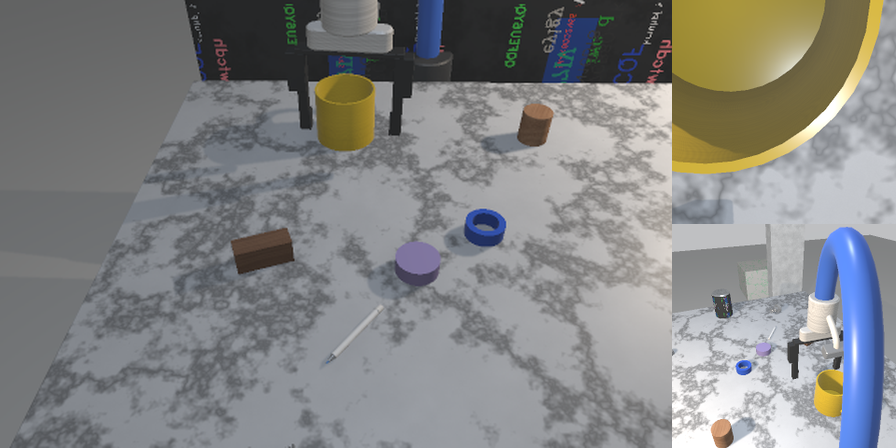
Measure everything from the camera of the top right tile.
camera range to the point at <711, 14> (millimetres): 165
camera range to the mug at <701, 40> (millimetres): 169
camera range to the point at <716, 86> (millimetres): 175
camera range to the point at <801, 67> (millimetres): 158
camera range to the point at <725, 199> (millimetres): 196
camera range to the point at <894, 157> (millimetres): 192
